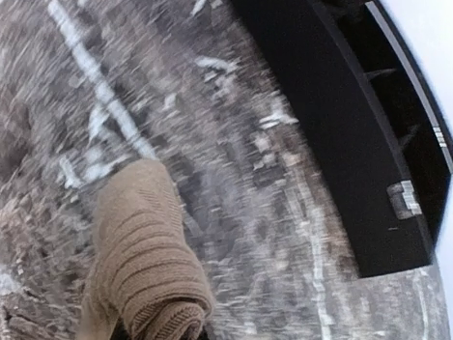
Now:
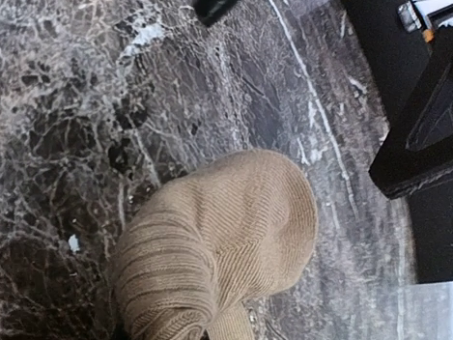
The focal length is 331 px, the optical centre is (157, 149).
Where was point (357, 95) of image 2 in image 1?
[213, 76]
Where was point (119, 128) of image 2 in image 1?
out of view
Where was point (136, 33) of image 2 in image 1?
out of view
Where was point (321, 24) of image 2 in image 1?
[150, 8]
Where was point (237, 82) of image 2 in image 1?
out of view
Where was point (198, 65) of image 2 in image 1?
out of view
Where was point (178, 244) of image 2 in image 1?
moved
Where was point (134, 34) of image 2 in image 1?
out of view
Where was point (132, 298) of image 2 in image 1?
on the gripper
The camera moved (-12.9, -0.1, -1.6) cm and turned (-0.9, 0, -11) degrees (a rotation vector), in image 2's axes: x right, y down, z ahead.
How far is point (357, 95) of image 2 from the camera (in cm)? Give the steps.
Match in image 1: (213, 76)
Lens distortion: too large to triangulate
Depth ~ 26.1 cm
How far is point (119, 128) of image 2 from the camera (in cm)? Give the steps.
Match in image 1: out of view, so can't triangulate
Depth ~ 11.6 cm
